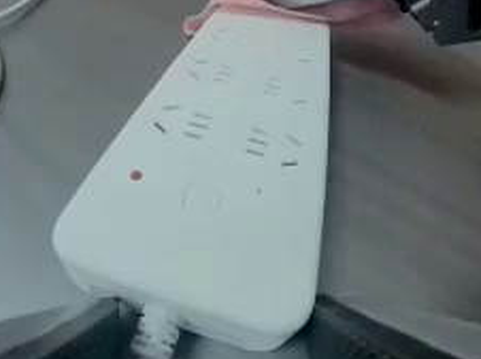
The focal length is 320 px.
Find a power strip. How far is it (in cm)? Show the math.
Location: (213, 168)
Edge pixels: (101, 157), (323, 193)
Apparent size = √((323 - 101)² + (193 - 157)²) = 225 px
True size ≈ 8.3 cm
Depth = focal length × true size / apparent size = 320 × 8.3 / 225 = 11.8 cm
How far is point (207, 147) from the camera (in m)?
0.124
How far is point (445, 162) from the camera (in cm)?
17.4
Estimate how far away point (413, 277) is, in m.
0.121
